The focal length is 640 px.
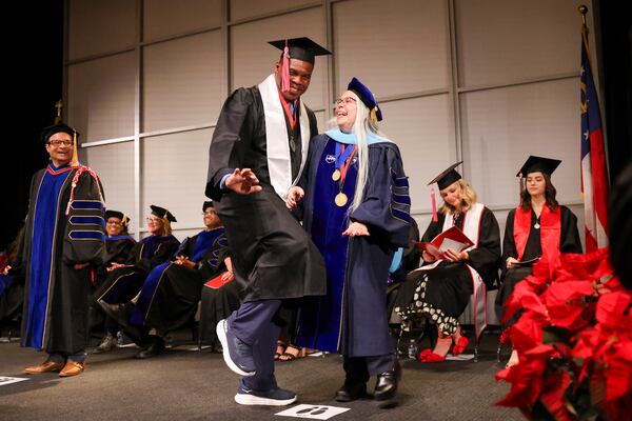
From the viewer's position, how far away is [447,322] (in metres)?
4.30

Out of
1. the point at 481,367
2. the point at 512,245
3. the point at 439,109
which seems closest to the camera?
the point at 481,367

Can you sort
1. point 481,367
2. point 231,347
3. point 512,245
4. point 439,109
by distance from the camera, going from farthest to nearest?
point 439,109, point 512,245, point 481,367, point 231,347

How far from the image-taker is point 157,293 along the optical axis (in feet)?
17.0

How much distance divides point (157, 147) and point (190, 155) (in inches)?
20.3

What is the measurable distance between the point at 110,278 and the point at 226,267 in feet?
3.31

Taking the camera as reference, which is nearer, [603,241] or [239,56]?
[603,241]

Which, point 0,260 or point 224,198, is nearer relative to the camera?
point 224,198

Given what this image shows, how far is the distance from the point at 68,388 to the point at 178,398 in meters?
0.81

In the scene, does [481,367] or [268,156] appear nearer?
[268,156]

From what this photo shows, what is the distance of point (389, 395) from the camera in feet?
9.48

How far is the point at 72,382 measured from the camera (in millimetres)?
3789

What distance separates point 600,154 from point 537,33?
164 cm

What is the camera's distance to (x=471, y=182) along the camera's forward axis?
619cm

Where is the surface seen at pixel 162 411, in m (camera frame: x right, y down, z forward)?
(-0.68, 0.89, 2.86)

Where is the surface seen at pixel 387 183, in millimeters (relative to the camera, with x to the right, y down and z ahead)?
(334, -126, 3010)

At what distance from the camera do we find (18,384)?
3758 millimetres

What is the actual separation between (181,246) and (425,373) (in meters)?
2.96

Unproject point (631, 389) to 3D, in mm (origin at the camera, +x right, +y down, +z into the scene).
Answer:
(544, 310, 1105)

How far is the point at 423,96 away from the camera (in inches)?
255

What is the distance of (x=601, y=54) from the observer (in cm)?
578

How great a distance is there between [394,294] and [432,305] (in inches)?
19.9

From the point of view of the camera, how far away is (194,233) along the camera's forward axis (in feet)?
25.0
